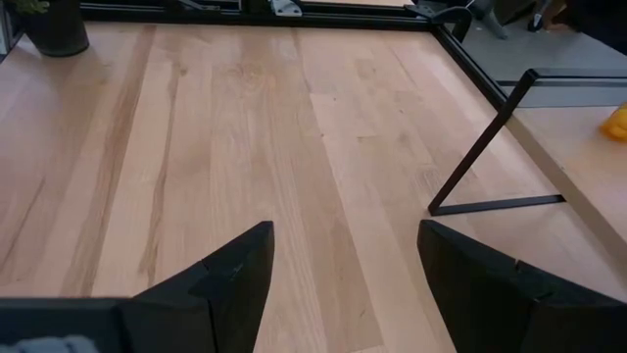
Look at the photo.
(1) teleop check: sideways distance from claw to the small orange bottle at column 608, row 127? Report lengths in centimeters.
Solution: About 21.6 centimeters to the right, I think.
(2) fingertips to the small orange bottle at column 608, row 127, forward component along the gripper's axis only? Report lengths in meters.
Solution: The small orange bottle at column 608, row 127 is 0.146 meters ahead.
